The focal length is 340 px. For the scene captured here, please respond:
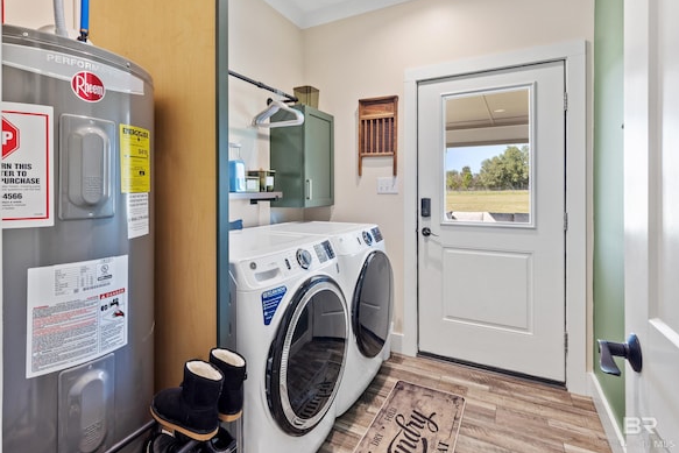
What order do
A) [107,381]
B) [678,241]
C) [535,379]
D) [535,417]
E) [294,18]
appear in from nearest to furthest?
1. [678,241]
2. [107,381]
3. [535,417]
4. [535,379]
5. [294,18]

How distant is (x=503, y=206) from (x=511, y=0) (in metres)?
1.31

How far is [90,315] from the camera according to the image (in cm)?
79

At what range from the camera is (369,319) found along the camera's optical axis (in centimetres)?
197

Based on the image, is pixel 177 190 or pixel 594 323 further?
pixel 594 323

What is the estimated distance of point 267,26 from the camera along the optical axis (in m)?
2.43

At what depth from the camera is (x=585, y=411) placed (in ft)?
6.38

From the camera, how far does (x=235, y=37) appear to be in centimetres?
214

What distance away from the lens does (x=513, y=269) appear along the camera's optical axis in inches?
90.0

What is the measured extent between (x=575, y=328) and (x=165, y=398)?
225cm

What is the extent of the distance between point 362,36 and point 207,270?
2.33 metres

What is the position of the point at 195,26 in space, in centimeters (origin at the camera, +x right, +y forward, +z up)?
(-42, 98, 59)

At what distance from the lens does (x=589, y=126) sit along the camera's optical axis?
2042 mm

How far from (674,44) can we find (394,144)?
6.81 ft

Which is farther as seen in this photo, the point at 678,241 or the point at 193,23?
the point at 193,23

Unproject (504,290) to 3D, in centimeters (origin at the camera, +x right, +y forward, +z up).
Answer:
(108, 231, -42)

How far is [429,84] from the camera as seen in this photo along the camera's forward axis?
2.44 metres

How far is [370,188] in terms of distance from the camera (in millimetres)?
2650

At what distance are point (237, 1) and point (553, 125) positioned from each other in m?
2.13

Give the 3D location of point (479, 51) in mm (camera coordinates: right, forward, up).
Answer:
(922, 2288, 1159)

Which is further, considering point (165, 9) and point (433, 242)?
point (433, 242)

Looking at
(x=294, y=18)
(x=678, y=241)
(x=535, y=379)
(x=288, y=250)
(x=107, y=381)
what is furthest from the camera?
(x=294, y=18)

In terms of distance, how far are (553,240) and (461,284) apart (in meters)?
0.62
